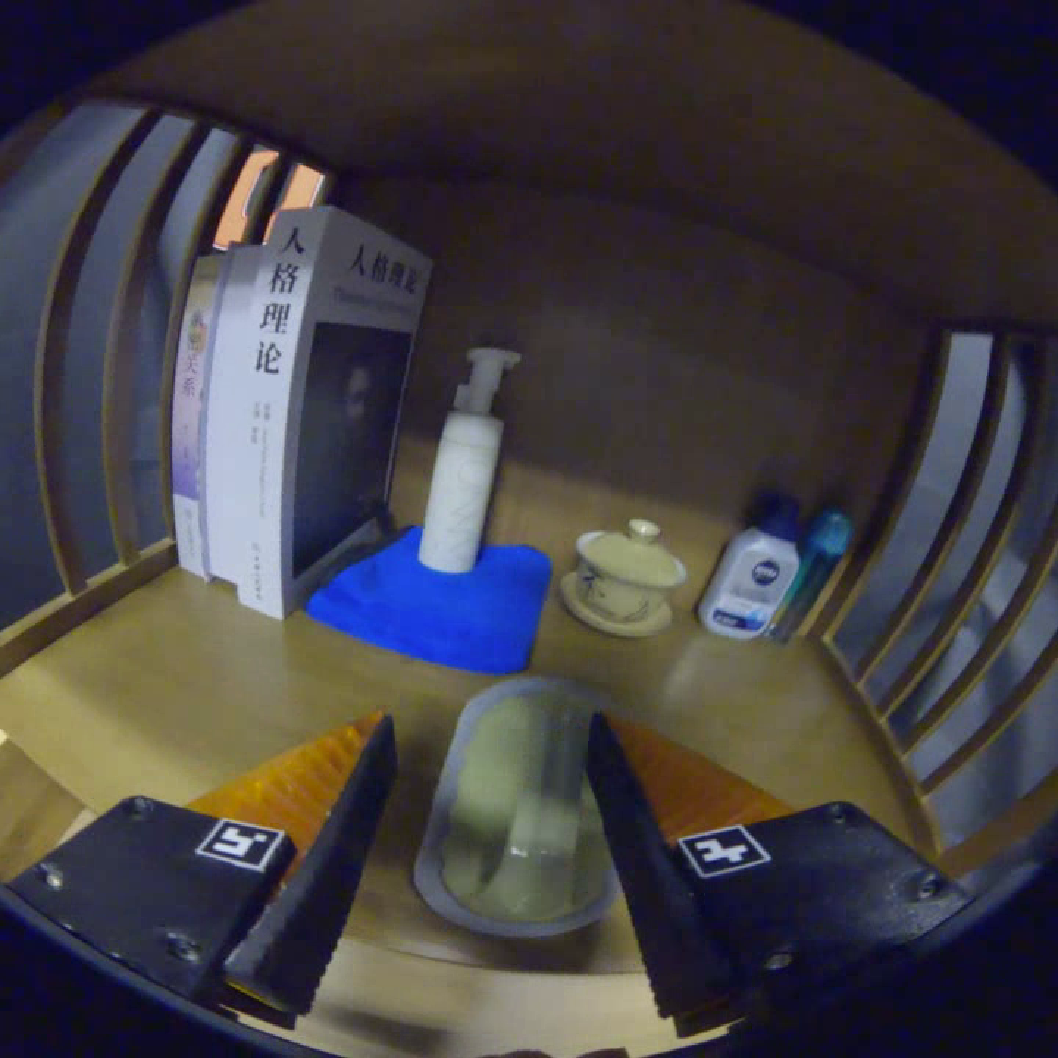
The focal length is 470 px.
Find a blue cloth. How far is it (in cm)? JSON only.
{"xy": [457, 619], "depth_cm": 27.5}
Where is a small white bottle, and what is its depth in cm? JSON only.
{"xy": [758, 563], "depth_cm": 32.7}
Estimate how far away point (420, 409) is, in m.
0.366
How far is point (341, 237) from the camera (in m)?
0.183
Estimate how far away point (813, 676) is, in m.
0.309
